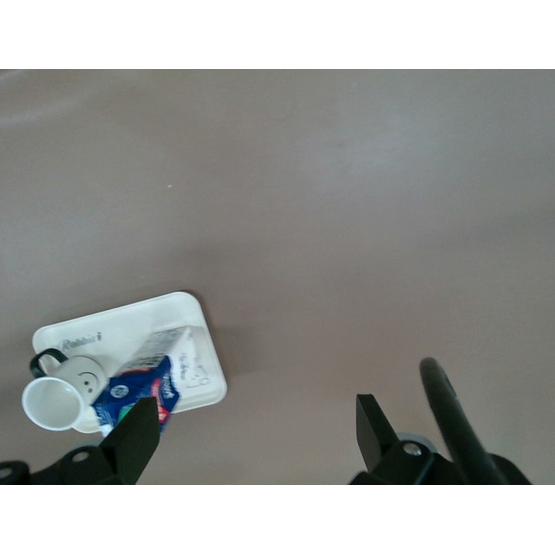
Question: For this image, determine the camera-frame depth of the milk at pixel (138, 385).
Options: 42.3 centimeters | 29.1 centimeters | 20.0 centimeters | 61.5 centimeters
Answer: 42.3 centimeters

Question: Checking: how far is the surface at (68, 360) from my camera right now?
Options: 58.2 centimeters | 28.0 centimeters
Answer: 58.2 centimeters

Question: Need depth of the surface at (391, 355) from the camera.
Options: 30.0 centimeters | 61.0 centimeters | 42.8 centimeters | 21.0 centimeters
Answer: 61.0 centimeters

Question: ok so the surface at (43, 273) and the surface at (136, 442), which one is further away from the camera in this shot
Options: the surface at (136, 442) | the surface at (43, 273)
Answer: the surface at (43, 273)

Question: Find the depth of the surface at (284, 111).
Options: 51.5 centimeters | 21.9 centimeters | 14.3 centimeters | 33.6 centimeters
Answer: 51.5 centimeters

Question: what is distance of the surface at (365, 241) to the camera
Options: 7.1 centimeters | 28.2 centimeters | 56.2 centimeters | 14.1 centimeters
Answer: 56.2 centimeters

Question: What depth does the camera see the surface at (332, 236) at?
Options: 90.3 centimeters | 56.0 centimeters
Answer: 56.0 centimeters

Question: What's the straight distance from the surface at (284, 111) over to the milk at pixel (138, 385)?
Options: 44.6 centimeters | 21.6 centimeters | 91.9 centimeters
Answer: 44.6 centimeters

